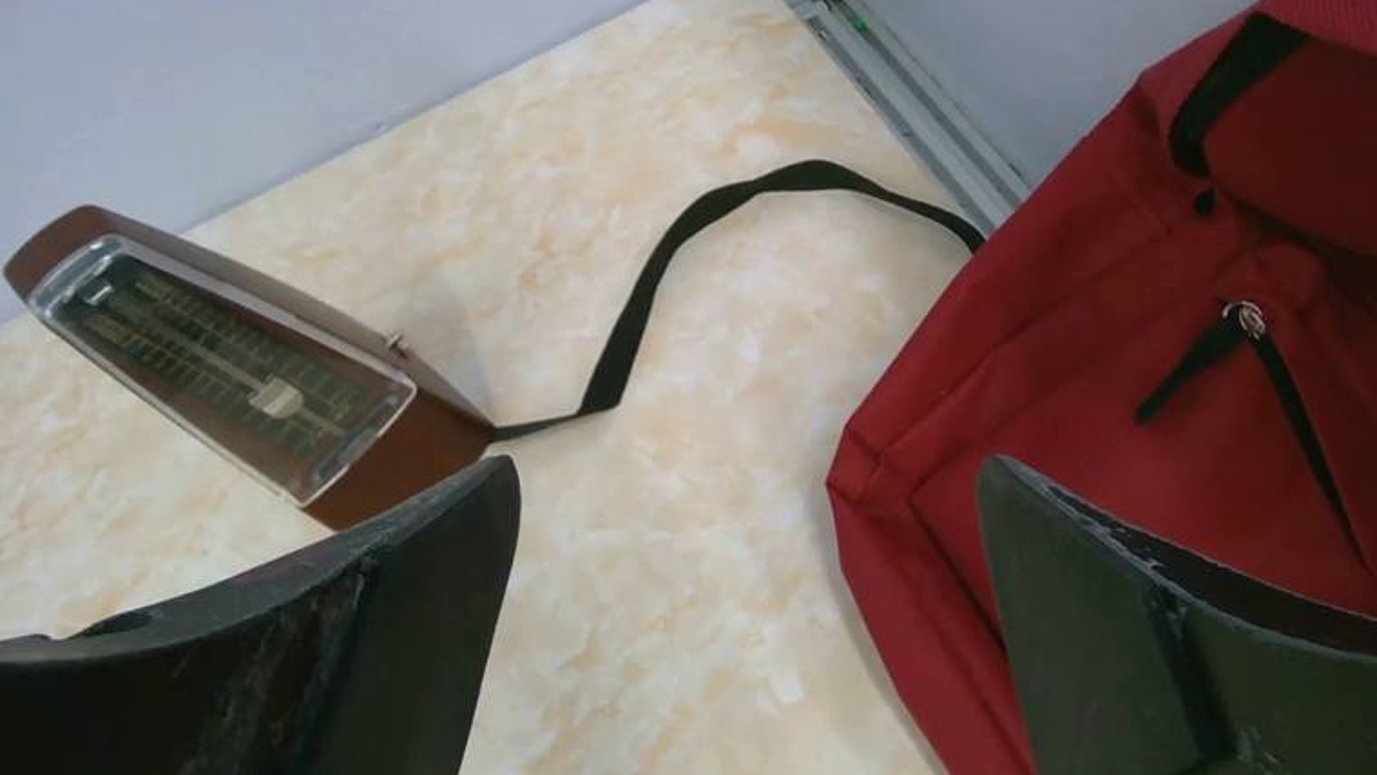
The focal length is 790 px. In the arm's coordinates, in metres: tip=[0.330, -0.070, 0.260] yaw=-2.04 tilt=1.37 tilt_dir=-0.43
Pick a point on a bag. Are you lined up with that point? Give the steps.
Bag: pixel (1229, 335)
Going straight down, the gripper lands at: (848, 655)
Offset right in the picture ~ 0.148 m
Offset up in the picture ~ 0.086 m
Picture right, in the arm's axes = (cos(yaw), sin(yaw)) = (cos(-2.04), sin(-2.04)) = (-0.452, -0.892)
Picture up, in the arm's axes = (-sin(yaw), cos(yaw)) = (0.892, -0.452)
Move = offset right * picture right + offset up * picture up = 0.148 * (-0.452, -0.892) + 0.086 * (0.892, -0.452) = (0.010, -0.171) m
Target = tip + move = (0.330, -0.070) + (0.010, -0.171) = (0.340, -0.241) m
Length of the move = sqrt(0.010**2 + (-0.171)**2) = 0.171 m
Lined up (within 0.02 m)? 0.171 >= 0.02, so no
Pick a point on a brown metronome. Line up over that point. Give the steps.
Brown metronome: pixel (307, 395)
Going straight down, the gripper lands at: (848, 655)
Offset right in the picture ~ -0.226 m
Offset up in the picture ~ 0.099 m
Picture right, in the arm's axes = (cos(yaw), sin(yaw)) = (cos(-2.04), sin(-2.04)) = (-0.452, -0.892)
Picture up, in the arm's axes = (-sin(yaw), cos(yaw)) = (0.892, -0.452)
Move = offset right * picture right + offset up * picture up = -0.226 * (-0.452, -0.892) + 0.099 * (0.892, -0.452) = (0.190, 0.157) m
Target = tip + move = (0.330, -0.070) + (0.190, 0.157) = (0.520, 0.087) m
Length of the move = sqrt(0.190**2 + 0.157**2) = 0.246 m
Lined up to begin with (within 0.02 m)? 0.246 >= 0.02, so no
